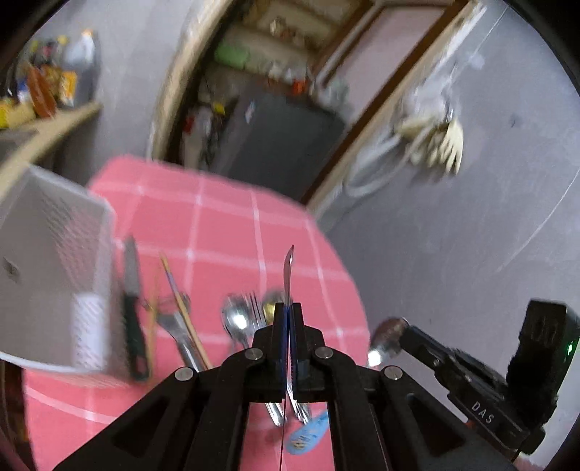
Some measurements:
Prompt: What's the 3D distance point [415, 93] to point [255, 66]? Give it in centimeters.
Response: 138.3 centimetres.

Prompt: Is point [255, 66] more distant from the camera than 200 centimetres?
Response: No.

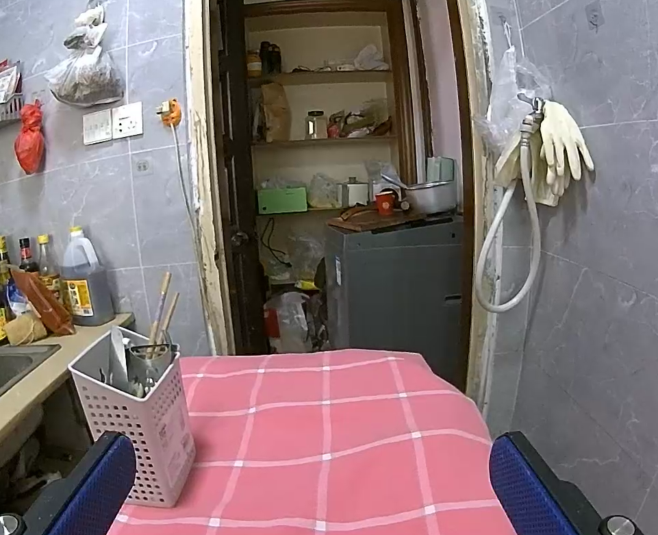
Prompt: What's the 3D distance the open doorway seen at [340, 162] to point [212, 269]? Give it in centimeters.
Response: 146.4 centimetres.

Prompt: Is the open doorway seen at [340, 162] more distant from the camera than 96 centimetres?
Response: Yes.

